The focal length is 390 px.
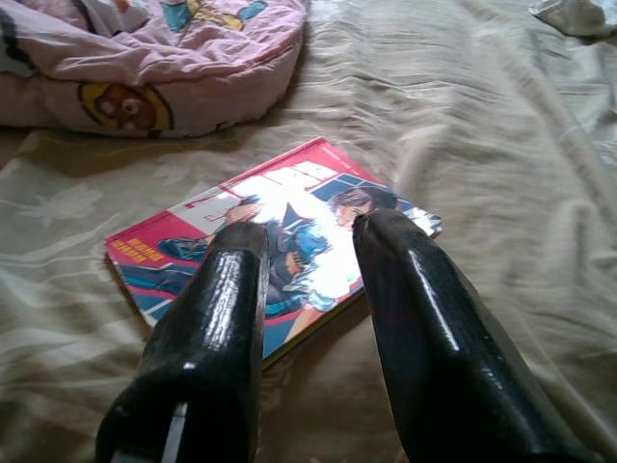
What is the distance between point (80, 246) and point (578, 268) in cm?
38.0

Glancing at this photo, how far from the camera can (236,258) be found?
71 millimetres

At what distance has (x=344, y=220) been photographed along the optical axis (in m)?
0.305

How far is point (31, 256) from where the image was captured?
284mm

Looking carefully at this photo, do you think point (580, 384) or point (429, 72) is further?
point (429, 72)

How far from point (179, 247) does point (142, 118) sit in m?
0.146

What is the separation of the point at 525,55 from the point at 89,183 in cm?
53.7

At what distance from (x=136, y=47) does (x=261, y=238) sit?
1.146ft

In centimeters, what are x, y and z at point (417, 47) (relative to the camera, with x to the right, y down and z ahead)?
(14.8, -23.8, 50.1)

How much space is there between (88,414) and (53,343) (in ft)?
0.169

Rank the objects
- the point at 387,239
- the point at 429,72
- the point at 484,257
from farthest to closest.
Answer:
the point at 429,72 > the point at 484,257 > the point at 387,239

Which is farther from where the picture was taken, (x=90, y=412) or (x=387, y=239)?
(x=90, y=412)

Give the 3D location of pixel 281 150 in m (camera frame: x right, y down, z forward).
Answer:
(-0.023, -0.075, 0.370)

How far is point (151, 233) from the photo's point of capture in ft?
0.961

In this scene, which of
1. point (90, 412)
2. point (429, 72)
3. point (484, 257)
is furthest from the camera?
point (429, 72)

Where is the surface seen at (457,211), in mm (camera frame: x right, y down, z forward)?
(129, -14, 324)

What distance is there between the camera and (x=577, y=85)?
1.509 feet

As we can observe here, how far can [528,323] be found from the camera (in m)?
0.261

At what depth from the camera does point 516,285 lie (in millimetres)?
279

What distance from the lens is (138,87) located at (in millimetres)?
344

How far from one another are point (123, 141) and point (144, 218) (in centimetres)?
9.8

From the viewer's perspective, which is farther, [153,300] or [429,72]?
[429,72]

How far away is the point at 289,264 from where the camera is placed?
0.276 meters
